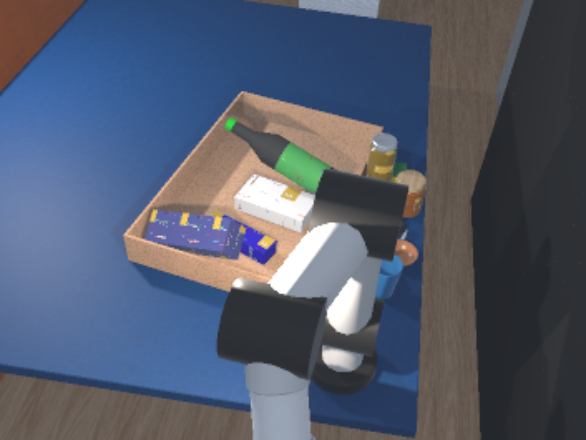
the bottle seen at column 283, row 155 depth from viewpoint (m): 1.46
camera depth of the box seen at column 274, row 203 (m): 1.48
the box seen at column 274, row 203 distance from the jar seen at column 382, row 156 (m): 0.27
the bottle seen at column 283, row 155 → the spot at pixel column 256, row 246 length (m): 0.23
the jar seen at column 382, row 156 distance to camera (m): 1.48
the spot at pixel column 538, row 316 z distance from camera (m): 1.54
